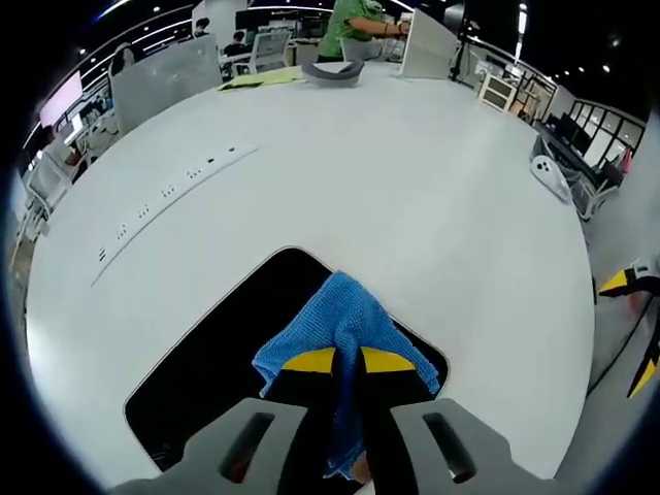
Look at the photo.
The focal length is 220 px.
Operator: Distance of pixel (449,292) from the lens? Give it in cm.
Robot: 17cm.
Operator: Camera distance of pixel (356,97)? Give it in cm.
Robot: 41cm.
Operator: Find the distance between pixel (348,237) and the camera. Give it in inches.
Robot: 7in.
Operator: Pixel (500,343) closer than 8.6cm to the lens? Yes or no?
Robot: No.
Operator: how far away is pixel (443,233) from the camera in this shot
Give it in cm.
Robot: 20cm.
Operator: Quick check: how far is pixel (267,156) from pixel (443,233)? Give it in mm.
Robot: 228mm.
